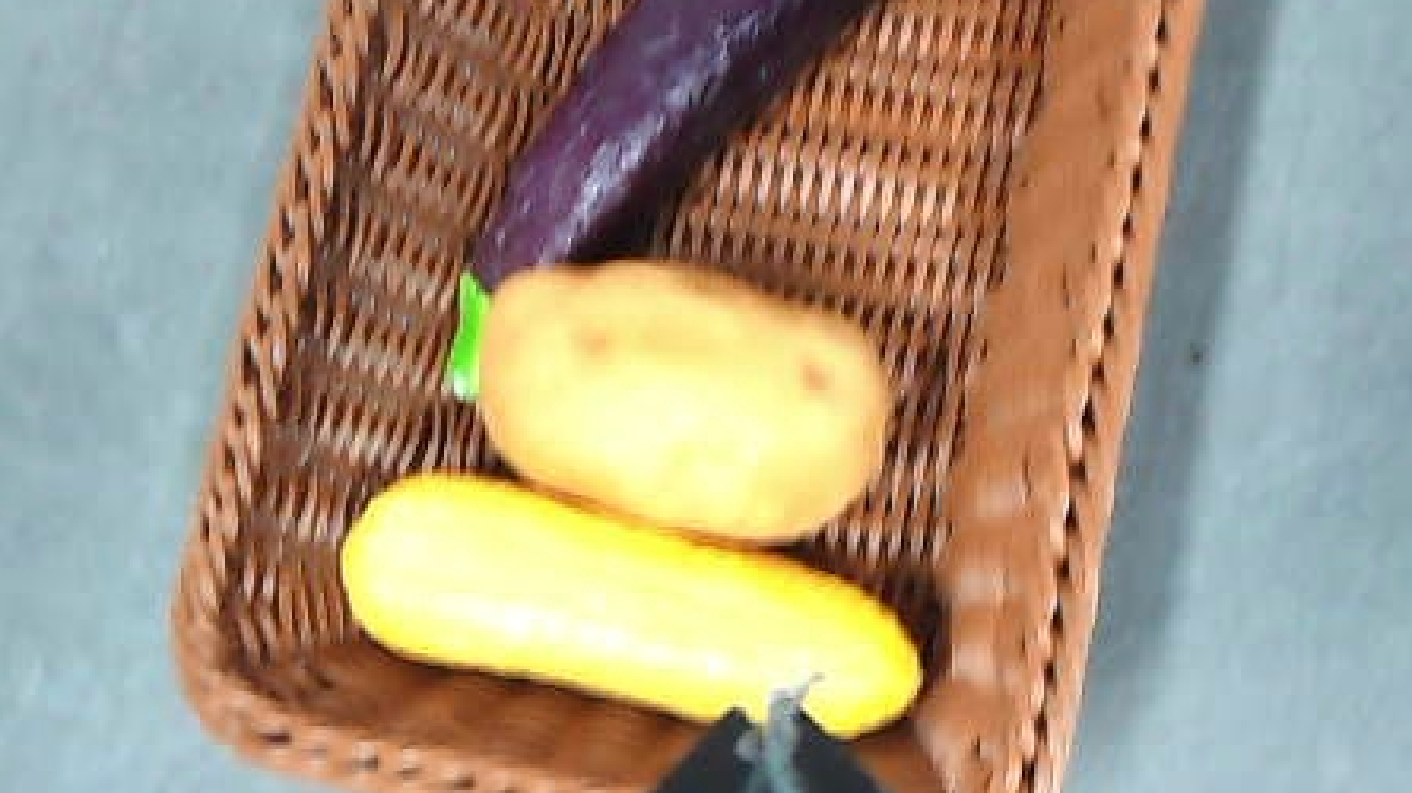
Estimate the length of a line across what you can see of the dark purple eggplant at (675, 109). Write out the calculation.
Physical size ≈ 3.7 cm
Edges: (604, 41), (719, 151)
Apparent size = √((719 - 604)² + (151 - 41)²) = 159 px
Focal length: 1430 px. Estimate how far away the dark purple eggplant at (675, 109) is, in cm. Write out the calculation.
Depth = focal length · physical size / apparent size = 1430 · 3.7 / 159 = 33.3 cm
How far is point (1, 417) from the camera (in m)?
0.39
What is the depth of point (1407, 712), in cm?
33.1
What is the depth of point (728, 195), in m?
0.36
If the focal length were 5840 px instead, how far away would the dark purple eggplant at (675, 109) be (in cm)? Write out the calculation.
Depth = focal length · physical size / apparent size = 5840 · 3.7 / 159 = 135.9 cm
